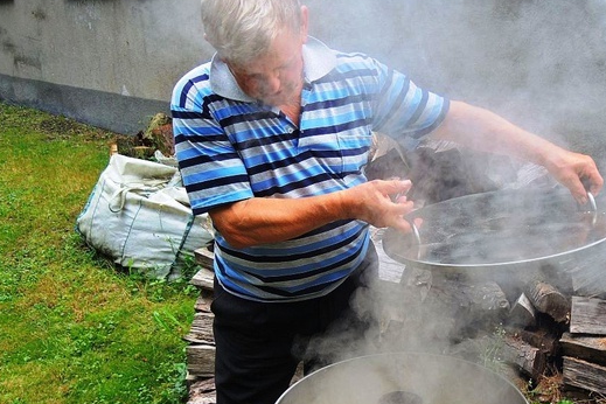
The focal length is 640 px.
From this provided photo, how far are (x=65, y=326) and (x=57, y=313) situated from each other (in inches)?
8.8

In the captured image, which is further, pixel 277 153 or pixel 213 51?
pixel 213 51

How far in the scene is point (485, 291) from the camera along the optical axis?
3025 mm

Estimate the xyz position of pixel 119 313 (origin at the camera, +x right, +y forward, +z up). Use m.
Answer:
(-1.19, 4.25, -0.73)

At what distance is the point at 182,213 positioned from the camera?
460 centimetres

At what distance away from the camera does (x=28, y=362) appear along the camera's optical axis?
3.86 meters

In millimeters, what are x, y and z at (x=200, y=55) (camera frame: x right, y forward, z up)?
(-1047, 6816, 1503)

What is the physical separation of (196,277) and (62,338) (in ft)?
3.38

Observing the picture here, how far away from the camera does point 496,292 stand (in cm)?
301

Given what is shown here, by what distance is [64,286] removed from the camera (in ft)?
15.5

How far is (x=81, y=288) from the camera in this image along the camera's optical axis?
15.3ft

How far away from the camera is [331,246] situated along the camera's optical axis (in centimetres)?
193

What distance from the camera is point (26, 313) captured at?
441 centimetres

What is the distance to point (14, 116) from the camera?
412 inches

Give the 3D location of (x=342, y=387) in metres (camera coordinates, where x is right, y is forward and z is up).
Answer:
(0.11, 1.78, -0.52)

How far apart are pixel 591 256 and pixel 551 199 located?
1101 mm

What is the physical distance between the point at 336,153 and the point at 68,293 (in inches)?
132

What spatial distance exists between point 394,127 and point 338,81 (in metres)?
0.30

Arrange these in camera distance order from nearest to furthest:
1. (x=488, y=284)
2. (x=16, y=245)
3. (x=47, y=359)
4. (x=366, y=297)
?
(x=366, y=297)
(x=488, y=284)
(x=47, y=359)
(x=16, y=245)

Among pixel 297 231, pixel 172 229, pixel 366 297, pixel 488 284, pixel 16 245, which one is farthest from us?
pixel 16 245

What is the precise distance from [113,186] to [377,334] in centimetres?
313

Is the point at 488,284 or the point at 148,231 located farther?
the point at 148,231

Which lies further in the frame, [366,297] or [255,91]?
[366,297]
